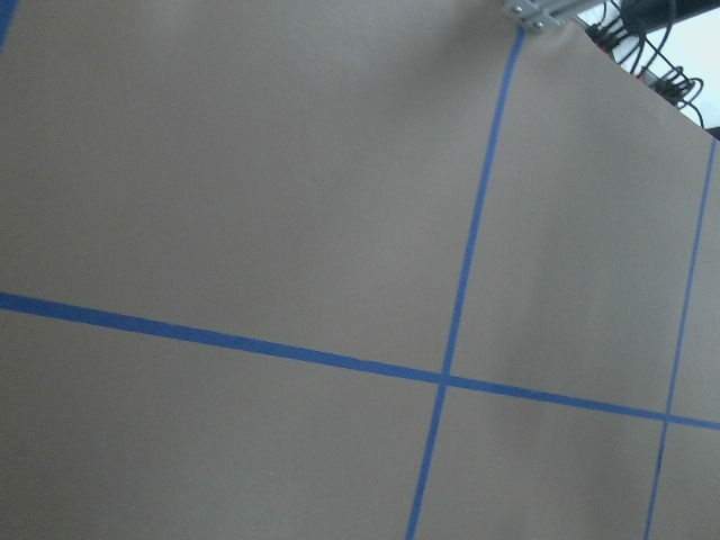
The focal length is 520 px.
**Depth reading at the surface at column 322, row 221?**
Approximately 42.5 centimeters.

**Depth reading at the surface at column 648, row 107?**
Approximately 67.0 centimeters.

**Depth reading at the surface at column 452, row 196?**
Approximately 49.9 centimeters.

**Depth reading at the surface at column 653, row 209?**
Approximately 69.4 centimeters.

**Depth reading at the surface at column 217, row 304?**
Approximately 38.3 centimeters.

